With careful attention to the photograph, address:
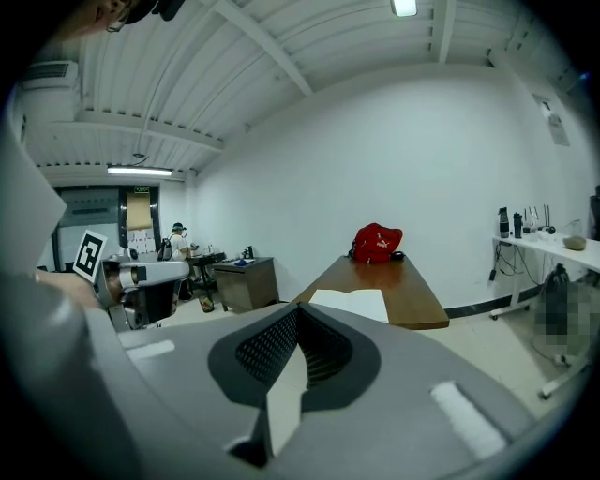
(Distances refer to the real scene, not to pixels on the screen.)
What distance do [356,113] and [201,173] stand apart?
3.317 m

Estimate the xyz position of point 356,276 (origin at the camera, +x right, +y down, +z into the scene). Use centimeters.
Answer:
(33.9, 24.3, 80.8)

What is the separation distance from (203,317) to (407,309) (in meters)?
2.474

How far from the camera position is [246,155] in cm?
195.0

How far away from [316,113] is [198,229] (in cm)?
331.3

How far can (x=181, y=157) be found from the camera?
7.421ft

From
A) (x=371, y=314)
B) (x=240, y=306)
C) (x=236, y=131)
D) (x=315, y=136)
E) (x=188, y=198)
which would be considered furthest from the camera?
(x=188, y=198)

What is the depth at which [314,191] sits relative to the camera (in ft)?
4.850

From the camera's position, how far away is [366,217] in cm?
125.2

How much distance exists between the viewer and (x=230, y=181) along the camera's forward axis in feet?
7.168

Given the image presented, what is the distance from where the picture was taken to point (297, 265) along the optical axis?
168.5cm

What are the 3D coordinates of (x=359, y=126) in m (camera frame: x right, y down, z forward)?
(0.591, -1.104, 1.158)

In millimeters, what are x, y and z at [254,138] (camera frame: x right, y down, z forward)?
(-695, -1472, 1841)

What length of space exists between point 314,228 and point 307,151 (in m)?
0.873

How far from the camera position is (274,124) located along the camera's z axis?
1.645 metres

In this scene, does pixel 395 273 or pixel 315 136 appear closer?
pixel 395 273

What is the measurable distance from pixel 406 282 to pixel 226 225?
2554 mm

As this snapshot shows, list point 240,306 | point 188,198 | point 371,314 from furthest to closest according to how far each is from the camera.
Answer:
1. point 188,198
2. point 240,306
3. point 371,314

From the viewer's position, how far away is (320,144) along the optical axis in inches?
54.44

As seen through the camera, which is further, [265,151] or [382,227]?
[265,151]

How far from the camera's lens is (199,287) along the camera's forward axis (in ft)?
8.123

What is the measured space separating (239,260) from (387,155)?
2.118 metres
